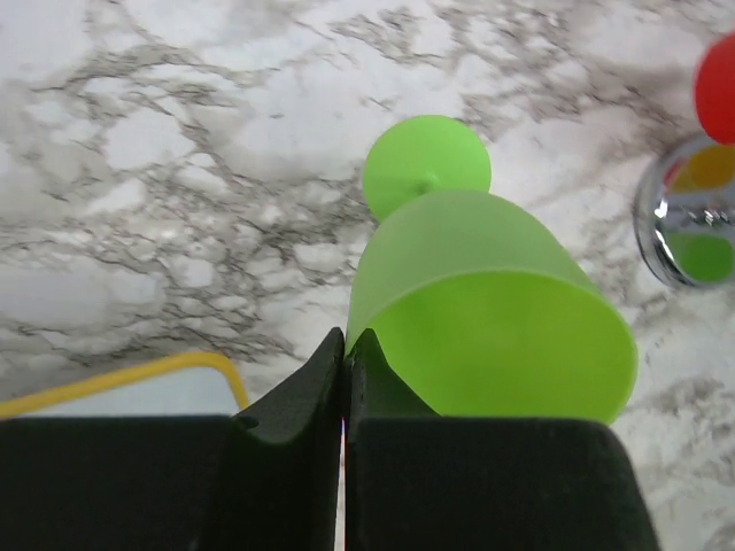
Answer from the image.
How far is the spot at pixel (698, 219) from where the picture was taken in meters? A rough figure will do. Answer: Its depth is about 0.41 m.
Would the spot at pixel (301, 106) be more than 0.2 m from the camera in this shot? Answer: Yes
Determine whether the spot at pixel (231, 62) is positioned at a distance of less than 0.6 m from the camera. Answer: Yes
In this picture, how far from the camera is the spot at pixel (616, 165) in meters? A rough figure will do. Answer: Somewhere near 0.41 m.
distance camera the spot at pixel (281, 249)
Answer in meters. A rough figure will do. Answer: The depth is 0.34 m.
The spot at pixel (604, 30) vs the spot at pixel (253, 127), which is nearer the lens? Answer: The spot at pixel (253, 127), it seems.
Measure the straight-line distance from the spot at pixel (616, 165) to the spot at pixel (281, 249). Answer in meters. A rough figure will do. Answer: It's about 0.31 m.
